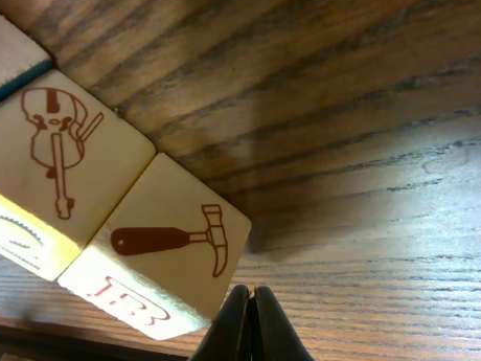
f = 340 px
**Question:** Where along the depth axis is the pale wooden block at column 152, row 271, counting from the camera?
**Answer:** Approx. 7.2 cm.

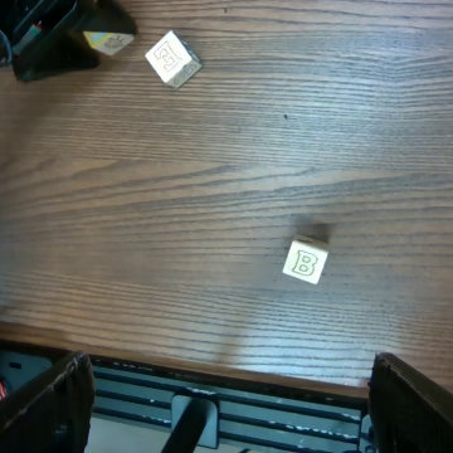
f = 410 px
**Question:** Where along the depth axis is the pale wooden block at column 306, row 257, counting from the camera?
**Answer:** Approx. 33.1 cm.

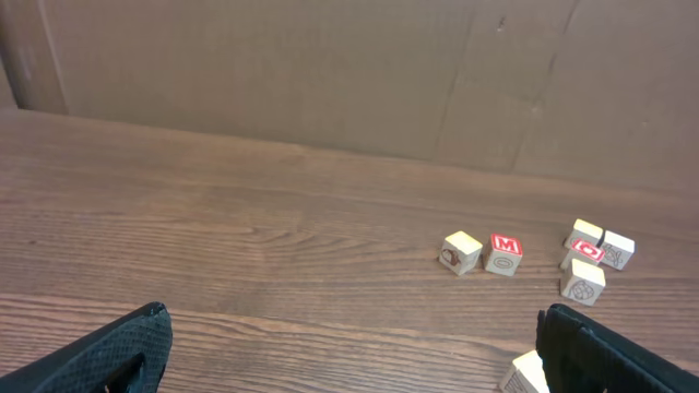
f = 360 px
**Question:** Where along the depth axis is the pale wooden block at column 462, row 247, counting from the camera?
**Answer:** Approx. 36.7 cm.

